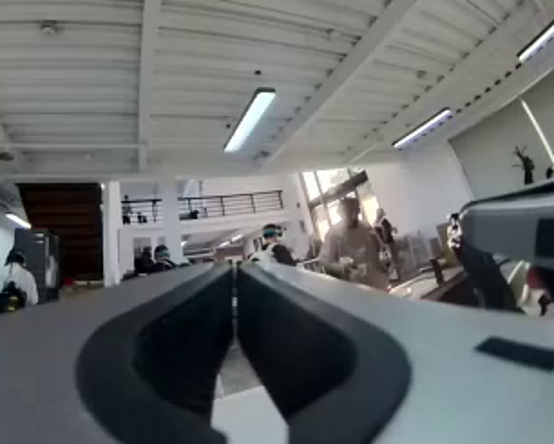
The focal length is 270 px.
[INFO] distance from camera to point (55, 162): 2.9 m
[INFO] camera range gap point (444, 48) over point (205, 20): 1.0 m
[INFO] distance camera to point (359, 86): 2.9 m
[INFO] which nearer point (410, 84) or point (15, 4): point (15, 4)
[INFO] depth to point (236, 51): 1.9 m
